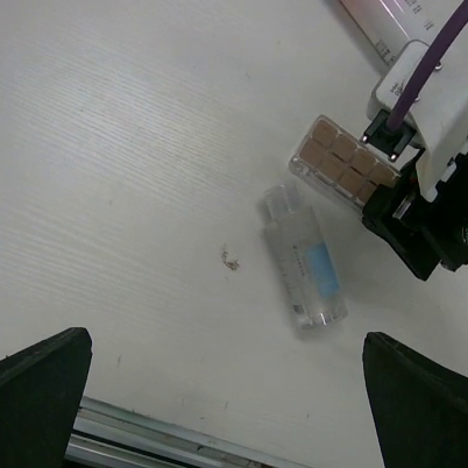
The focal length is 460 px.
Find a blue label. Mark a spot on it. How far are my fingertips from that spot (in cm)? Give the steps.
Where the fingertips would meet: at (224, 338), depth: about 14.9 cm
Blue label: at (319, 261), depth: about 34.8 cm
Forward = object depth - fingertip depth = 34.8 - 14.9 = 19.9 cm
Right of the fingertips: about 6.5 cm
Down from the fingertips: about -3.6 cm
Straight-line distance = sqrt(forward^2 + right^2 + down^2) = sqrt(19.9^2 + 6.5^2 + (-3.6)^2) = 21.2 cm
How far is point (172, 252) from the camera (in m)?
0.36
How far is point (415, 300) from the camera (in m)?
0.41
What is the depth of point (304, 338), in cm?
38.7
